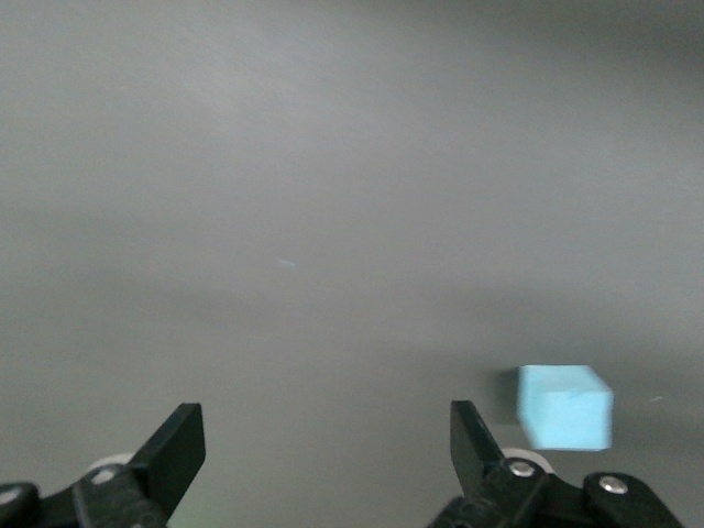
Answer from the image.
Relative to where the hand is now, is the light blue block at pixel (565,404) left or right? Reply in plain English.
That's right.

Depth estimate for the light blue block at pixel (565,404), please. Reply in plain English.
Roughly 0.385 metres.

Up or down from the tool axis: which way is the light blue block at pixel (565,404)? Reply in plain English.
You'd move down.

